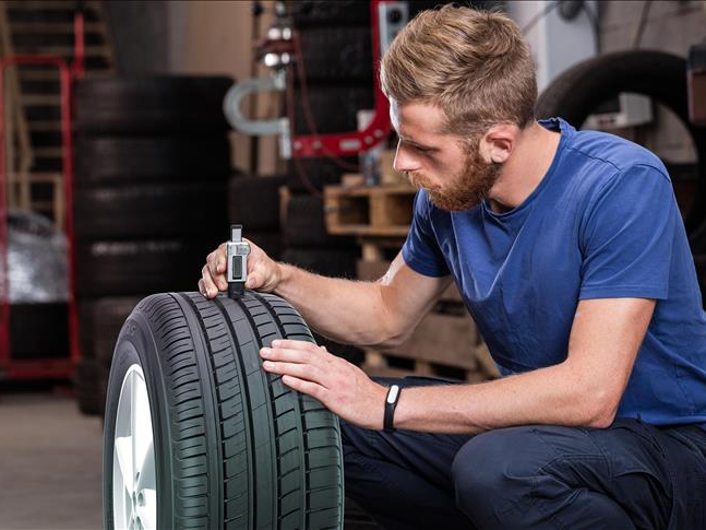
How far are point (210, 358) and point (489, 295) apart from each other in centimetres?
47

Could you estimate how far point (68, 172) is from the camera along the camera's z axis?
6992 millimetres

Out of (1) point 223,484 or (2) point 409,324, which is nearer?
(1) point 223,484

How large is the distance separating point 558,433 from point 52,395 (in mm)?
5156

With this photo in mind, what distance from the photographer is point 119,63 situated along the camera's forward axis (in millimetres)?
9599

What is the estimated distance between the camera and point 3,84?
392 inches

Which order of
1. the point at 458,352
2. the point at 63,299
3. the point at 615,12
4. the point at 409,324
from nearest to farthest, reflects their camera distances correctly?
the point at 409,324
the point at 458,352
the point at 615,12
the point at 63,299

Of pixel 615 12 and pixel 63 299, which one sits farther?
pixel 63 299

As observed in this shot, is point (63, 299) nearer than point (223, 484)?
No

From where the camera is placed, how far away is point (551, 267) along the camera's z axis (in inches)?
80.5

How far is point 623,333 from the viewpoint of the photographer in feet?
6.33

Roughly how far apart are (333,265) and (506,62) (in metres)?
2.90

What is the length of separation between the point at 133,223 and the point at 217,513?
13.5 feet

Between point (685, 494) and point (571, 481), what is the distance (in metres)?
0.20

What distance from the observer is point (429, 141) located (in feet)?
6.63

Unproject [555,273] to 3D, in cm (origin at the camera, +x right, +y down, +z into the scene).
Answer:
(31, 1, 204)

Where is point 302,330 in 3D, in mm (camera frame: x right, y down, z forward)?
(-75, 97, 2018)

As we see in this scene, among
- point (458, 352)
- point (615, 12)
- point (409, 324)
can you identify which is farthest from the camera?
point (615, 12)

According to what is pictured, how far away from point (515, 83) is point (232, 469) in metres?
0.69

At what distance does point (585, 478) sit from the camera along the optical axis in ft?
6.44

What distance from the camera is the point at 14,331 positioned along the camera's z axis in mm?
6849

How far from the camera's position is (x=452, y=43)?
198 centimetres

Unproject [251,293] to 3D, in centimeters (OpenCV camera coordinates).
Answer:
(-16, 4, 214)
